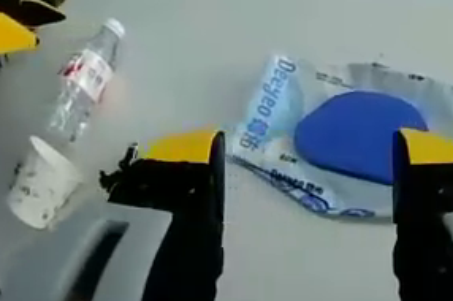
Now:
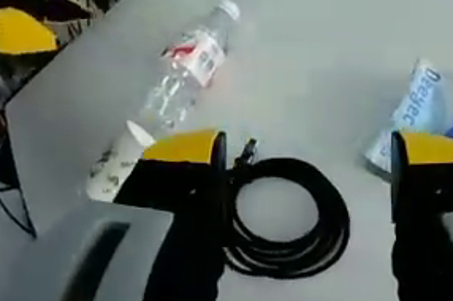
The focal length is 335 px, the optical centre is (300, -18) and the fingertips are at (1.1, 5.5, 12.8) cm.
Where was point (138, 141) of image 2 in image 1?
[41, 154]
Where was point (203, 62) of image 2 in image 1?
[92, 78]
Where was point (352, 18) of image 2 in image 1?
[223, 22]
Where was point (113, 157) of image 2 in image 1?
[22, 168]
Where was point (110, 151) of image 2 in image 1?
[20, 163]
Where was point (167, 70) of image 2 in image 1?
[62, 88]
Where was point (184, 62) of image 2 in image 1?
[76, 79]
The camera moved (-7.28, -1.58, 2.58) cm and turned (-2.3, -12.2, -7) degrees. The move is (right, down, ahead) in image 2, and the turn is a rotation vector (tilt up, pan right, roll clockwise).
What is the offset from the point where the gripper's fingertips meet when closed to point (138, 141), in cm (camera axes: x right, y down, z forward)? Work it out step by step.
In image 1: (41, 154)
Lens distortion: too large to triangulate
Estimated depth ≈ 23.8 cm
Right of the camera ≈ -13.8 cm
Down from the camera ≈ 13.6 cm
From the fingertips = (right, down, depth) - fingertips = (-13.8, 13.6, 23.8) - (1.1, 5.5, 12.8) = (-14.9, 8.1, 11.0) cm
Between the fingers? no
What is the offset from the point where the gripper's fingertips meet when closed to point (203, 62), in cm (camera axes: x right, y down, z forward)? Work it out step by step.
In image 1: (92, 78)
Lens distortion: too large to triangulate
Estimated depth ≈ 33.9 cm
Right of the camera ≈ -10.3 cm
Down from the camera ≈ 8.5 cm
From the fingertips = (right, down, depth) - fingertips = (-10.3, 8.5, 33.9) - (1.1, 5.5, 12.8) = (-11.4, 3.0, 21.1) cm
Between the fingers? no
